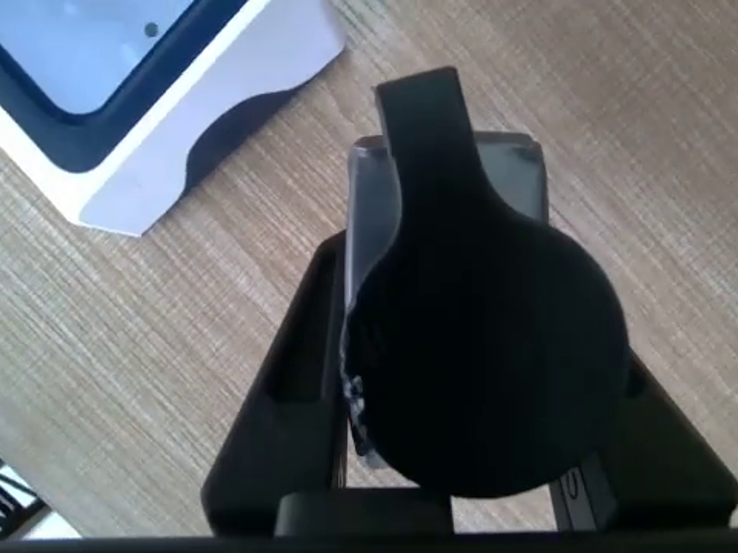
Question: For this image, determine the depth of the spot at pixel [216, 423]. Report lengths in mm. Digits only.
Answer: 201

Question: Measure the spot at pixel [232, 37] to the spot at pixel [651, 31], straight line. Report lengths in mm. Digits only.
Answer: 156

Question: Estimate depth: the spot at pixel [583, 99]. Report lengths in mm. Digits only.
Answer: 189

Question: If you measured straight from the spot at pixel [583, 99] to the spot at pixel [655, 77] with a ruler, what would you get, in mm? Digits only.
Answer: 29

